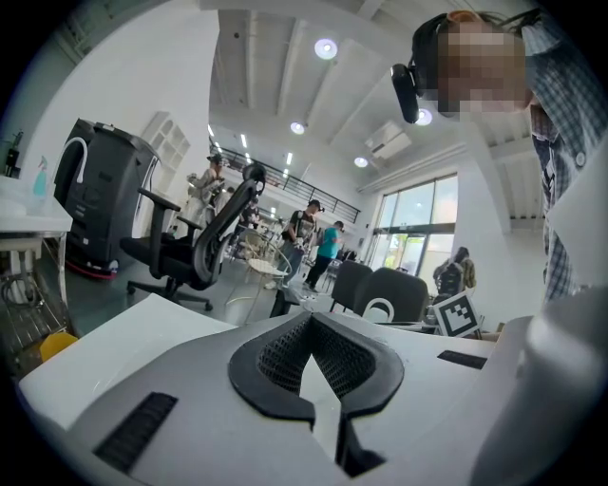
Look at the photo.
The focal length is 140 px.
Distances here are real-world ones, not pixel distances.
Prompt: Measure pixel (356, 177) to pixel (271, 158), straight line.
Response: 410.1 cm

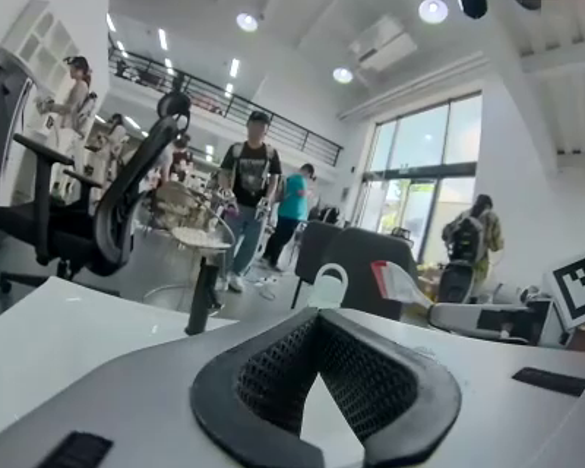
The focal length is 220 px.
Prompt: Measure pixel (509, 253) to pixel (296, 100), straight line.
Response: 630.2 cm

